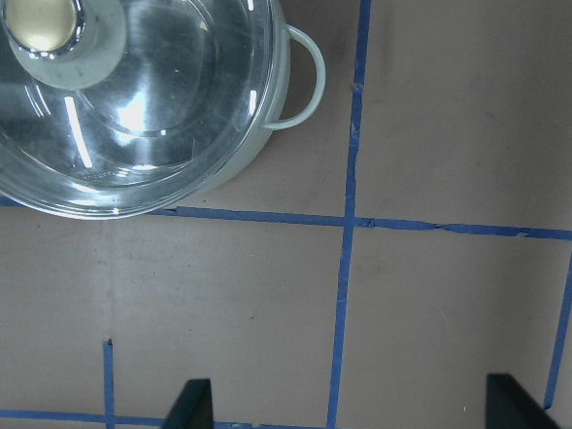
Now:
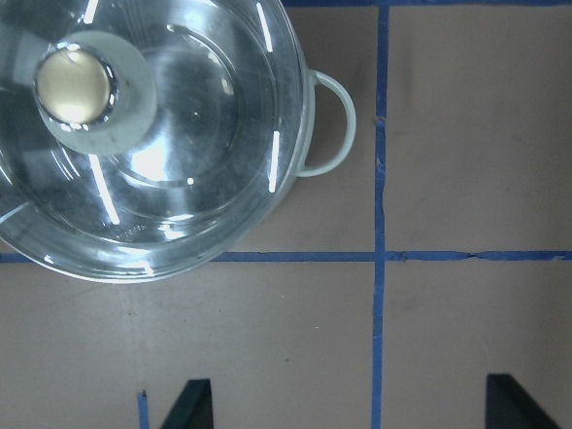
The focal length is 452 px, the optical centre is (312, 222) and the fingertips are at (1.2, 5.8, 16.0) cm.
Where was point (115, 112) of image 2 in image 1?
[81, 44]
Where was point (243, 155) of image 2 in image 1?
[216, 108]
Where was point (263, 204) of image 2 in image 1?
[228, 151]
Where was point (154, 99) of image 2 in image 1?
[123, 37]
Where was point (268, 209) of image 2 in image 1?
[233, 157]
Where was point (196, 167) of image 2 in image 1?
[170, 120]
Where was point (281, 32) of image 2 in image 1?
out of view
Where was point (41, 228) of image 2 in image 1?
[8, 160]
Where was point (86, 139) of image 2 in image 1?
[54, 70]
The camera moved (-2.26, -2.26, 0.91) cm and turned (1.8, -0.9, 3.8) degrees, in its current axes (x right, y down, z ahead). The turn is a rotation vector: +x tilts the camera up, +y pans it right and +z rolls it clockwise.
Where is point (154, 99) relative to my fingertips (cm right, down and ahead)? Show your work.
In image 1: (123, 37)
Lens distortion: small
Corrected for the turn = (123, 37) rotated by (-1.8, 0.9, -3.8) degrees = (122, 67)
Shift in x = 122 - 154 = -32 px
Pixels from centre = 122 - 312 = -190 px
Depth = (focal length * move right - pixels from centre * move ahead) / shift = (452 * (-2.26) - (-190) * 0.91) / (-32) = (-1021.52 - (-172.9)) / (-32) = -848.62 / (-32) = 26.5 cm
Right of the camera = (x - centre x) * depth / focal length = (154 - 312) * 26.5 / 452 = -9.3 cm
Down from the camera = (y - centre y) * depth / focal length = (99 - 222) * 26.5 / 452 = -7.2 cm
From the fingertips = (right, down, depth) - fingertips = (-9.3, -7.2, 26.5) - (1.2, 5.8, 16.0) = (-10.5, -13.0, 10.5) cm
Between the fingers? no
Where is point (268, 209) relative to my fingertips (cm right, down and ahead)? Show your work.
In image 1: (233, 157)
Lens distortion: small
Corrected for the turn = (233, 157) rotated by (-1.8, 0.9, -3.8) degrees = (237, 177)
Shift in y = 177 - 209 = -32 px
Pixels from centre = 177 - 222 = -45 px
Depth = (focal length * move down - pixels from centre * move ahead) / shift = (452 * (-2.26) - (-45) * 0.91) / (-32) = (-1021.52 - (-40.95)) / (-32) = -980.57 / (-32) = 30.6 cm
Right of the camera = (x - centre x) * depth / focal length = (268 - 312) * 30.6 / 452 = -3.0 cm
Down from the camera = (y - centre y) * depth / focal length = (209 - 222) * 30.6 / 452 = -0.9 cm
From the fingertips = (right, down, depth) - fingertips = (-3.0, -0.9, 30.6) - (1.2, 5.8, 16.0) = (-4.2, -6.7, 14.6) cm
Between the fingers? no
